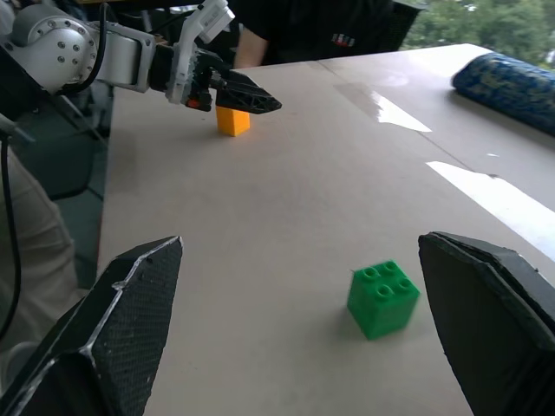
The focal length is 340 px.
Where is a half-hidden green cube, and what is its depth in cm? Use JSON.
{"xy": [384, 295], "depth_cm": 20.2}
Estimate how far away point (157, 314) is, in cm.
8.1
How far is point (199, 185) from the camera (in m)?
0.348
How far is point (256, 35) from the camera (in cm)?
89.3
